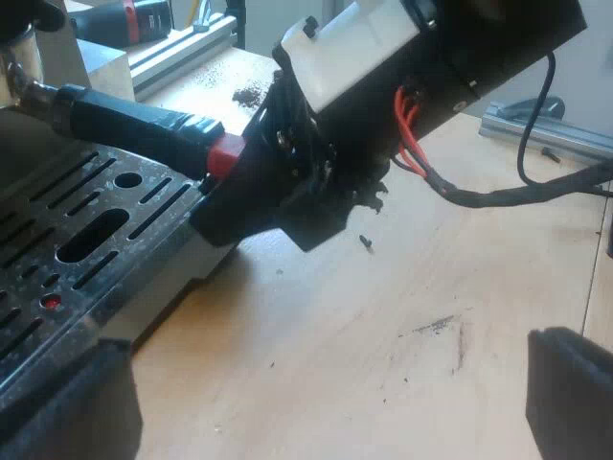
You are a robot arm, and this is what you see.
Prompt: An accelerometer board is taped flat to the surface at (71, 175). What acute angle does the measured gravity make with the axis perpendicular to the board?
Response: 2°

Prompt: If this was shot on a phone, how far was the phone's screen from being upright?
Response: 40°

